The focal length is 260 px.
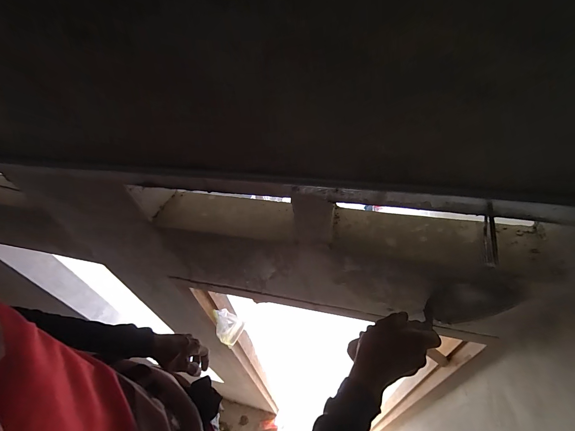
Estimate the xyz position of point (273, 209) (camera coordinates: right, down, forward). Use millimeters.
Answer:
(-29, -13, 529)

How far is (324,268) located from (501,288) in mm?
271

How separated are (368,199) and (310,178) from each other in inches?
3.19

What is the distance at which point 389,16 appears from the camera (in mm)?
191

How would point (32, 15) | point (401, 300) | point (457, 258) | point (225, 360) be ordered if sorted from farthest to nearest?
point (225, 360) > point (401, 300) > point (457, 258) > point (32, 15)

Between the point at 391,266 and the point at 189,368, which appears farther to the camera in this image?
the point at 189,368

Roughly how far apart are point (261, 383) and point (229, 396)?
2.307 feet

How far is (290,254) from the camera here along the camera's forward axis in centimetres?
48.2

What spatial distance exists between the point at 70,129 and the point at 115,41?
28.5cm

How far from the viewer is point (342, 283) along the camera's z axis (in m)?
0.511

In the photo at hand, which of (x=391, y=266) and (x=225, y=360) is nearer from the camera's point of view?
(x=391, y=266)

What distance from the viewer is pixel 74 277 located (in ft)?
3.913

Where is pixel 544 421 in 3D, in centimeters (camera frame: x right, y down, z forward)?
(40.6, 32.5, 41.5)

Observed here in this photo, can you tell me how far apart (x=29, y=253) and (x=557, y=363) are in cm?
162.4

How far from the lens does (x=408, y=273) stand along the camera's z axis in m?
0.439

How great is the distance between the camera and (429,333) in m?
0.391

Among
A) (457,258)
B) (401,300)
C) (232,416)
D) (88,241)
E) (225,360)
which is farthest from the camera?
(232,416)

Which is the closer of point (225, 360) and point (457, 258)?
point (457, 258)

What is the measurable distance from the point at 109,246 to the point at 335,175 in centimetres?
60.7

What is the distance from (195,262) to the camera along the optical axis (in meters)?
0.603

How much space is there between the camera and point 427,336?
0.383 meters

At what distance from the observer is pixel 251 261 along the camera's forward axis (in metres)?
0.532

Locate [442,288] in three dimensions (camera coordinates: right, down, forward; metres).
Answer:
(0.253, 0.120, 0.429)
